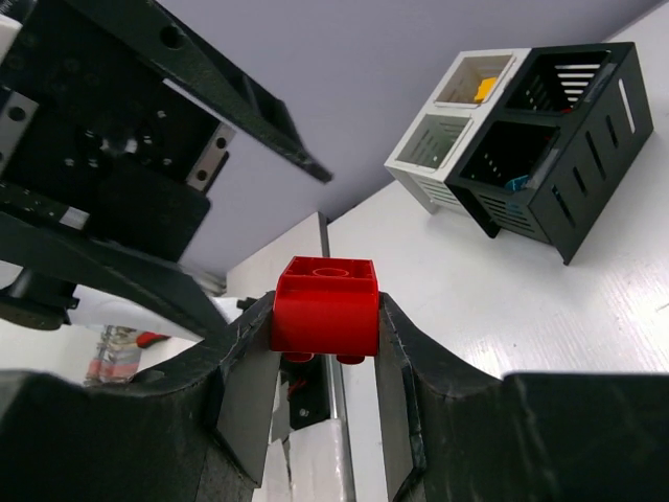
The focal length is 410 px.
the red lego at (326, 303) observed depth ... 5 in
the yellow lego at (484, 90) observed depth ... 19 in
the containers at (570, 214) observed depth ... 17 in
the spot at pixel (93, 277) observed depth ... 6 in
